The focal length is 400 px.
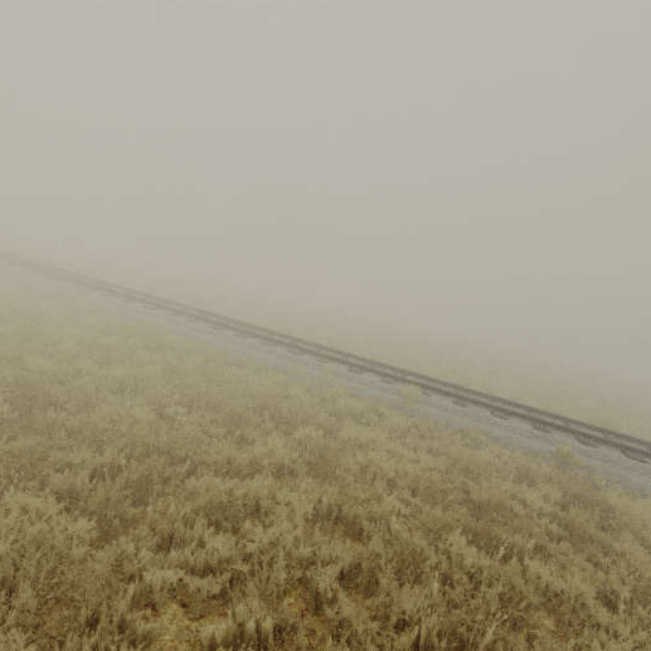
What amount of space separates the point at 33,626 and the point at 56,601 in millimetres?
637

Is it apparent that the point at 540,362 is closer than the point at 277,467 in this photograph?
No

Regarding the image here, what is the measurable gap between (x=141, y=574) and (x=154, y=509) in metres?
0.74

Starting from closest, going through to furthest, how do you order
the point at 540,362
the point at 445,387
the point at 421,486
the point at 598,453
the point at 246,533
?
the point at 246,533 < the point at 421,486 < the point at 598,453 < the point at 445,387 < the point at 540,362

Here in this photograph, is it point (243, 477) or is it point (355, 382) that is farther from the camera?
point (355, 382)

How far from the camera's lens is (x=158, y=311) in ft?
50.9

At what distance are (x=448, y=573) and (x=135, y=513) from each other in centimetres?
370

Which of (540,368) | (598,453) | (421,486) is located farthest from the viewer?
(540,368)

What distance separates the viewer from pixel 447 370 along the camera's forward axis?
59.4ft

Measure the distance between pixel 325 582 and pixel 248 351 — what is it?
30.2ft

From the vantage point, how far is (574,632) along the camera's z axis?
4597 mm

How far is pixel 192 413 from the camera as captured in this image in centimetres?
787

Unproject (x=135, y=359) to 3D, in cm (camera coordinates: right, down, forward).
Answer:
(-444, 76, 965)

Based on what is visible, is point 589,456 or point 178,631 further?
point 589,456

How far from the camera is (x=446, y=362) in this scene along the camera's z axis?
23.8 meters

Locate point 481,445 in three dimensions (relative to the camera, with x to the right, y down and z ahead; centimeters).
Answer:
(369, 279, 963)

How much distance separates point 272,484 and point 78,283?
15.9 m

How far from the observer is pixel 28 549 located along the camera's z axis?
11.6 ft

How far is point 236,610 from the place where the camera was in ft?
12.0

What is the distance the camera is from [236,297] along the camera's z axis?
3416 centimetres

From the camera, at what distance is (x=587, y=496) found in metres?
7.96
